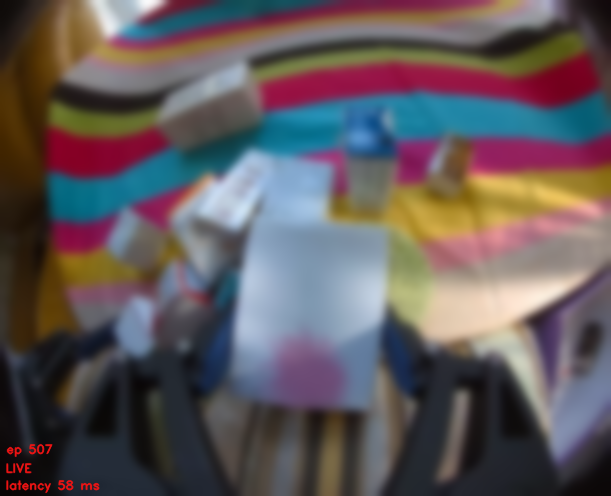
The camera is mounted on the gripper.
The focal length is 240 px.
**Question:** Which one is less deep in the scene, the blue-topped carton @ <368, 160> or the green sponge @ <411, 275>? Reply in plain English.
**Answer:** It's the blue-topped carton.

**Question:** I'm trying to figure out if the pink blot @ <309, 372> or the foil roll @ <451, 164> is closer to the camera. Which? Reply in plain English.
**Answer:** The pink blot is closest.

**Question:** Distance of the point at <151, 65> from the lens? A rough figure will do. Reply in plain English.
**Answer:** 26 cm, roughly.

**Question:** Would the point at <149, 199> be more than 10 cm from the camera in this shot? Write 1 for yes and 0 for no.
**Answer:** 1

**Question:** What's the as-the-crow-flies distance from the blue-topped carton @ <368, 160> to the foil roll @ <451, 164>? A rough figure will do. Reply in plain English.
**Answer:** About 9 cm.

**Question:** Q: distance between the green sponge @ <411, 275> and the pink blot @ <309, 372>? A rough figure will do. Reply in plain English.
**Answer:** Around 8 cm, point to point.

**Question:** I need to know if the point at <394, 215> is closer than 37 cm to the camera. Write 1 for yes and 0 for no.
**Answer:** 1

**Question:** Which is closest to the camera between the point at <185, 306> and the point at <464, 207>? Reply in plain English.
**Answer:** That would be the point at <185, 306>.

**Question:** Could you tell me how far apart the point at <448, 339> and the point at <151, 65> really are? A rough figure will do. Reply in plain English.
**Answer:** Approximately 56 cm.

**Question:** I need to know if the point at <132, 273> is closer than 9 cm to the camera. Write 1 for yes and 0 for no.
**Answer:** 0

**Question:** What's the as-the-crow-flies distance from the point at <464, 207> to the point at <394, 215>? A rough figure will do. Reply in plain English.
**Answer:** 6 cm

